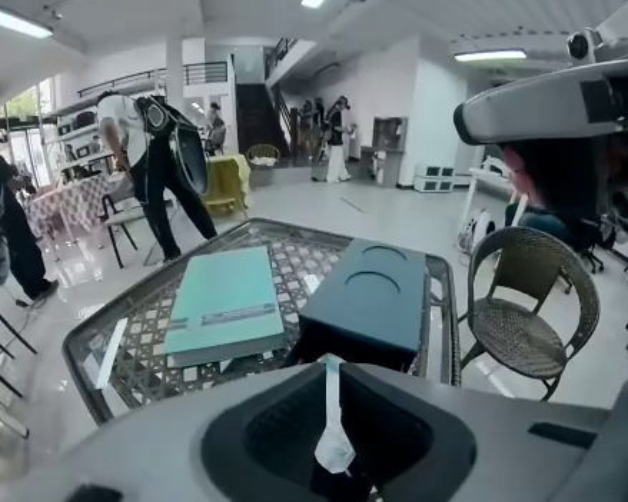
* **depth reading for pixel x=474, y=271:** 0.6 metres
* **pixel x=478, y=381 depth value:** 0.8 metres
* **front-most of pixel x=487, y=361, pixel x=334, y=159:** Pixel x=487, y=361
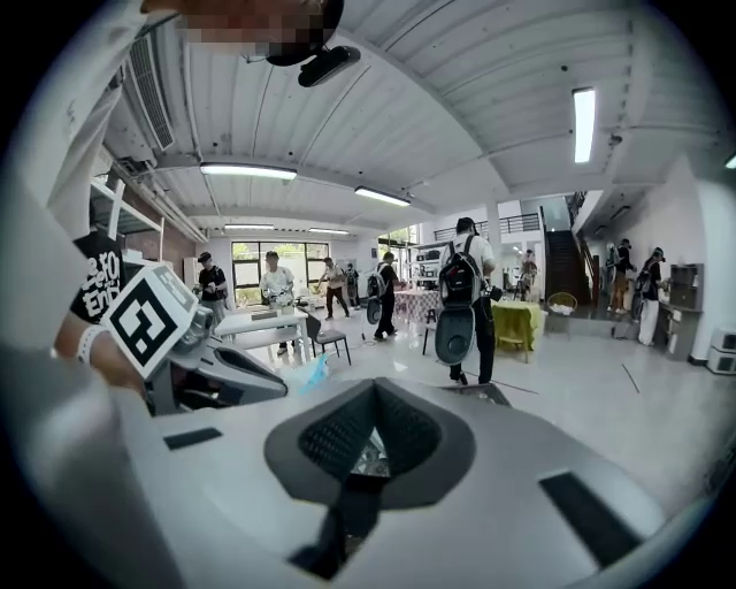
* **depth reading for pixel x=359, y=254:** 5.2 metres
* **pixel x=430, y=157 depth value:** 2.1 metres
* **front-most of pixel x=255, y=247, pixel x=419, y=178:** Pixel x=419, y=178
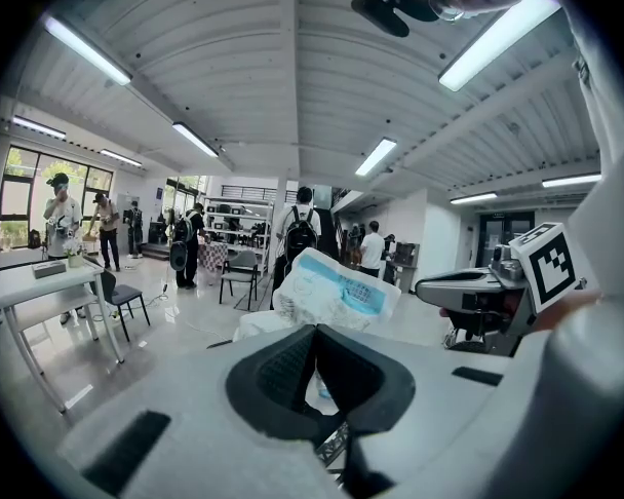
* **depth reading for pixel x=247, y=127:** 2.2 metres
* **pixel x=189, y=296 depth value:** 2.0 metres
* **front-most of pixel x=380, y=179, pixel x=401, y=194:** Pixel x=380, y=179
